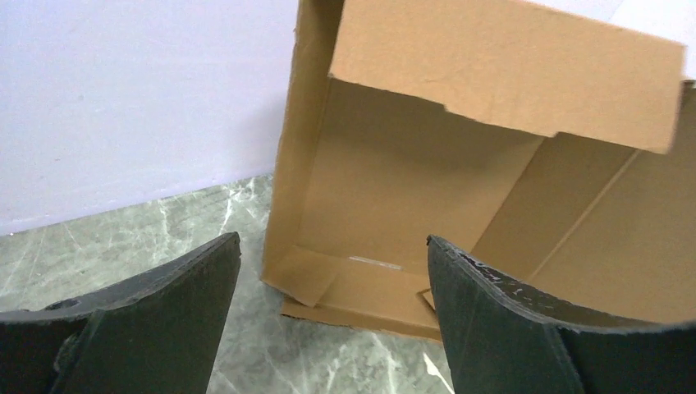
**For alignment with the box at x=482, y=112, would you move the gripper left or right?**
Right

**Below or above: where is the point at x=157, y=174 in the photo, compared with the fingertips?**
Above

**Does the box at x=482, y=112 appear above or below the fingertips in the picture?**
Above

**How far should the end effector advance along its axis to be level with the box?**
Roughly 0.065 meters

